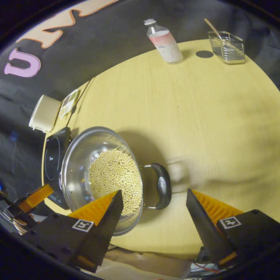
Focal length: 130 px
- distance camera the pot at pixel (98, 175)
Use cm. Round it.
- 31 cm
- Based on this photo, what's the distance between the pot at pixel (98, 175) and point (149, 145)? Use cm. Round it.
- 17 cm
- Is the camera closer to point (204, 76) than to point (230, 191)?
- no
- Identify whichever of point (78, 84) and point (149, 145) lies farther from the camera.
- point (78, 84)
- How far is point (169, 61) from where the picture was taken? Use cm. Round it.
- 29 cm
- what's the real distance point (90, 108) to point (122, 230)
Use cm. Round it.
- 45 cm
